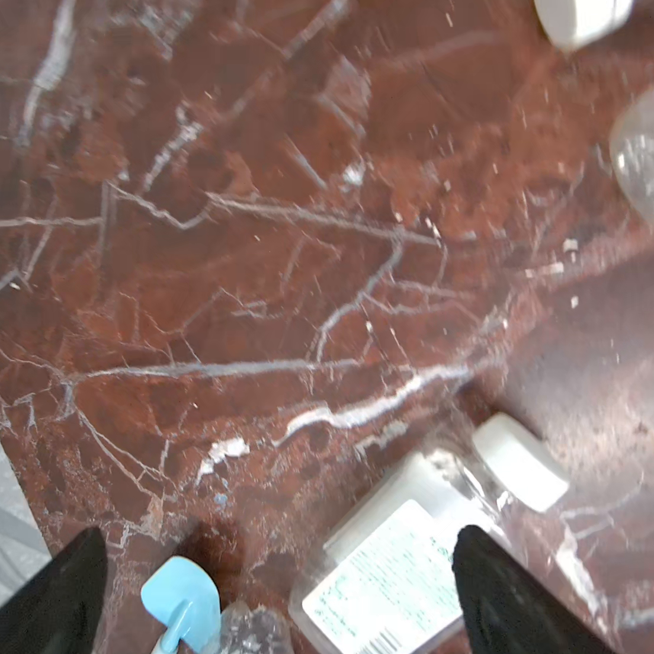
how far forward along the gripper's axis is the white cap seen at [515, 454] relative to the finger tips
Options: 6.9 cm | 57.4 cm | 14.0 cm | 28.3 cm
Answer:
6.9 cm
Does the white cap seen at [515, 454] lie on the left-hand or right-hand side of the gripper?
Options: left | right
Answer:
right
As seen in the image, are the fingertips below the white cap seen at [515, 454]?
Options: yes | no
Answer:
yes
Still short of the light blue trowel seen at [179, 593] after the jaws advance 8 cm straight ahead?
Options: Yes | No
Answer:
Yes
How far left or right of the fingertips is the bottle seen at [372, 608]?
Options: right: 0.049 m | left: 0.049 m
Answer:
right: 0.049 m
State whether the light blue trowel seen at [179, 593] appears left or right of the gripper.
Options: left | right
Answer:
left
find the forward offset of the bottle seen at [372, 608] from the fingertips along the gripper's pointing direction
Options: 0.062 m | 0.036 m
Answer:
0.062 m
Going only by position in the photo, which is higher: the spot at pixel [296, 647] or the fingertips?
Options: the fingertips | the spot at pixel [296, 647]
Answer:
the fingertips
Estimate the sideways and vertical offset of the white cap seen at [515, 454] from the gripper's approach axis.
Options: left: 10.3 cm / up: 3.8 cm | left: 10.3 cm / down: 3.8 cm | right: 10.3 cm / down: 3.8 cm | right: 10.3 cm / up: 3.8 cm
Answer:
right: 10.3 cm / down: 3.8 cm
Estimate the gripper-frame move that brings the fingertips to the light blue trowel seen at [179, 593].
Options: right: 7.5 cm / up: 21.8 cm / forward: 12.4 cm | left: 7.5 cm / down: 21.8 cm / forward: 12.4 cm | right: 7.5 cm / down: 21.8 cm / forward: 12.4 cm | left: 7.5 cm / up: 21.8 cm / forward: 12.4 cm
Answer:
left: 7.5 cm / down: 21.8 cm / forward: 12.4 cm
